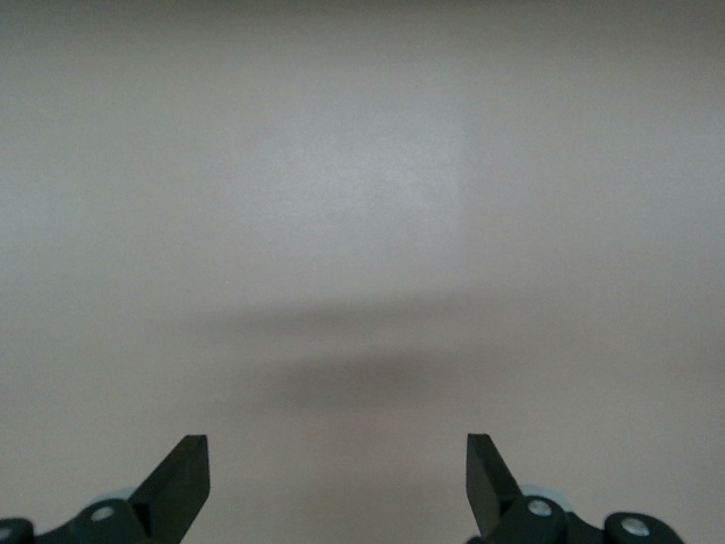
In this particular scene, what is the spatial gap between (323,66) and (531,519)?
0.494 m

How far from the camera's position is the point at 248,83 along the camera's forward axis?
49.0 centimetres

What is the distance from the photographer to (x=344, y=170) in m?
0.501

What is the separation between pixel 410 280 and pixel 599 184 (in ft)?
0.806

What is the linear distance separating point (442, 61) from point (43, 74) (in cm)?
44.6

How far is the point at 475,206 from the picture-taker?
50.6 centimetres

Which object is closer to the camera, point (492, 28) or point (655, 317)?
point (492, 28)

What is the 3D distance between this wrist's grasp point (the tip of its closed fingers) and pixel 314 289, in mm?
355

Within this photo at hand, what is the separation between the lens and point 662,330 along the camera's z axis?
522mm

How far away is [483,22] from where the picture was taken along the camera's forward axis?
0.486m

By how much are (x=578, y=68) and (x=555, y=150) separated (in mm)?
94

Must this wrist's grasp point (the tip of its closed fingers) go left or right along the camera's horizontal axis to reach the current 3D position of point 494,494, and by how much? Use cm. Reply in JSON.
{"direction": "right", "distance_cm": 4.4}

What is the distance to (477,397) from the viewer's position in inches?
20.74

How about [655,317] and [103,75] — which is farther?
[655,317]

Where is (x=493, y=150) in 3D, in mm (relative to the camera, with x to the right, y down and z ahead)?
(145, -145, 500)

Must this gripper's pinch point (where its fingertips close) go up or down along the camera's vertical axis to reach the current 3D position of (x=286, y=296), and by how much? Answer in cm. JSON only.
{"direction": "up", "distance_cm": 4.0}

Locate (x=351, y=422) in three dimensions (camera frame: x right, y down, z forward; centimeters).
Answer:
(-1.7, 17.5, 52.8)

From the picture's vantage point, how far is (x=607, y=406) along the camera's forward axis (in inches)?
20.86

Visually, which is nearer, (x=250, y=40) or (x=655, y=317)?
(x=250, y=40)

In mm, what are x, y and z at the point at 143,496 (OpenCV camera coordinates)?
(-59, 58, 115)

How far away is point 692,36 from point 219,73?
1.749ft

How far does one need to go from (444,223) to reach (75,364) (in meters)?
0.467

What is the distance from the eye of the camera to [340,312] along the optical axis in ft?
1.692

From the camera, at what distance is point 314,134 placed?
0.496 m

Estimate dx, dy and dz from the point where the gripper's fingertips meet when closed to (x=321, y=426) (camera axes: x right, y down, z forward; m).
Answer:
(-0.044, 0.118, 0.364)
